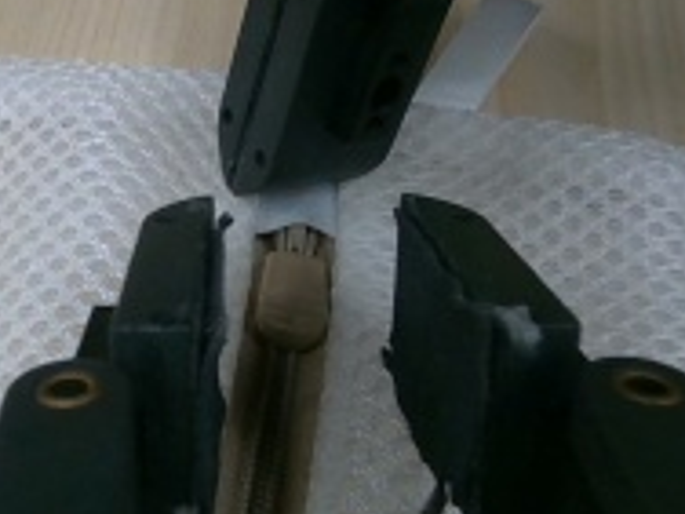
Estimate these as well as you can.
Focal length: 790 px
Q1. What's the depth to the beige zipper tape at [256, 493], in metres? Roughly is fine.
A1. About 0.12 m

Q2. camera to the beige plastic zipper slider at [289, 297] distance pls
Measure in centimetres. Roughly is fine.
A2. About 13 cm

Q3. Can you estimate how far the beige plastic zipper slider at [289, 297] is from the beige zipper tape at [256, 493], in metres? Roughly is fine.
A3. About 0.03 m

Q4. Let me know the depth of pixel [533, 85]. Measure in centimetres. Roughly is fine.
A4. About 16 cm

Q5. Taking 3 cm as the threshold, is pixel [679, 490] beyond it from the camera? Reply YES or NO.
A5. YES

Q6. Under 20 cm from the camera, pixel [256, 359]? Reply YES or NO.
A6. YES

